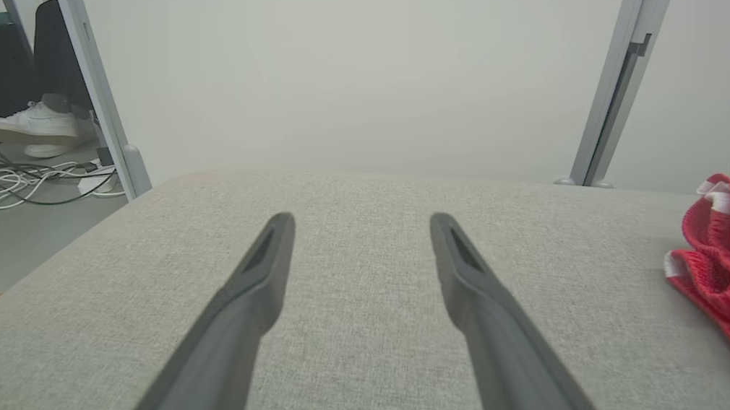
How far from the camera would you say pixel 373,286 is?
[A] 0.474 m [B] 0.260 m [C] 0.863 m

B

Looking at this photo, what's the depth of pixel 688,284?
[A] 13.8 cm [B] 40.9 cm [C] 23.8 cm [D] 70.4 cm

C

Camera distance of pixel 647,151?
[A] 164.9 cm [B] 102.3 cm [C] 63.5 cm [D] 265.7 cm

C

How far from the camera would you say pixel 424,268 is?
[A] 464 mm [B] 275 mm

B

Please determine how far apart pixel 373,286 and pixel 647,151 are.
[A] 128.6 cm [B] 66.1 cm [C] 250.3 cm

B

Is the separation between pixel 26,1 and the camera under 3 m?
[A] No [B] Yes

B

